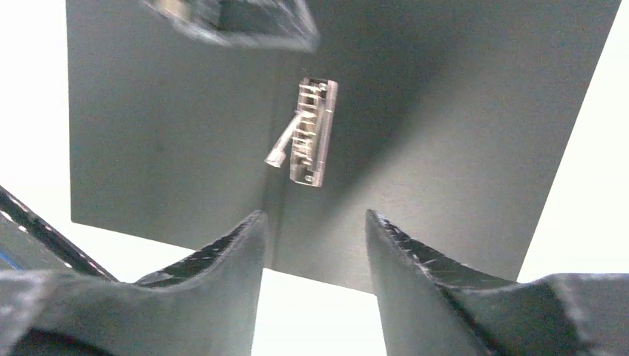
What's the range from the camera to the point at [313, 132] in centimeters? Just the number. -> 30
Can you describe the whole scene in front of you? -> A dark grey sheet or mat lies on a white surface, and on it is a small, light-coloured slotted part with a thin piece angled out from one side. Your two dark gripper fingers reach in from the bottom edge, and a blurry grey object hangs into view at the top. A dark, strip-like object with a bit of blue beside it shows at the lower left.
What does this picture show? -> It shows a small, pale, slotted rectangular part with a short lever-like piece sticking out of its side, lying on a dark grey surface in front of two dark gripper fingers.
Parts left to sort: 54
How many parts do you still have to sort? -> 54 parts
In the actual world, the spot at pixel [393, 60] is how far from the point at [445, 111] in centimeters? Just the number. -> 6
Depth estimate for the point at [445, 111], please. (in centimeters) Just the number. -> 28
